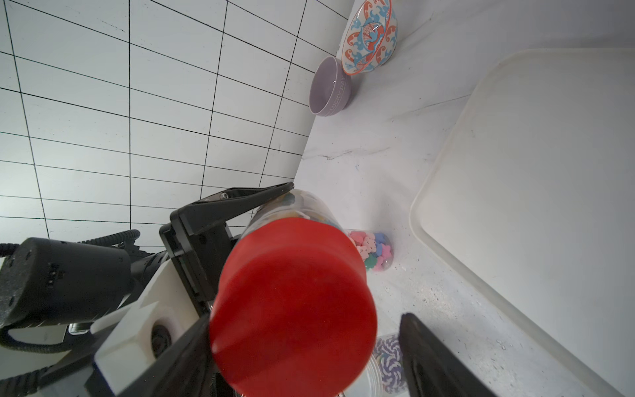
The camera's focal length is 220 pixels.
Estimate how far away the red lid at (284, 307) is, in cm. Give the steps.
Real span ~ 5.7 cm
Edges: (213, 307), (374, 307)
Span in the image = 374 - 213 = 161 px
Depth = focal length * real span / span in the image = 220 * 5.7 / 161 = 7.8 cm
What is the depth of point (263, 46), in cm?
53.9
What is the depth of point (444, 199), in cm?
29.0
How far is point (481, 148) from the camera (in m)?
0.258
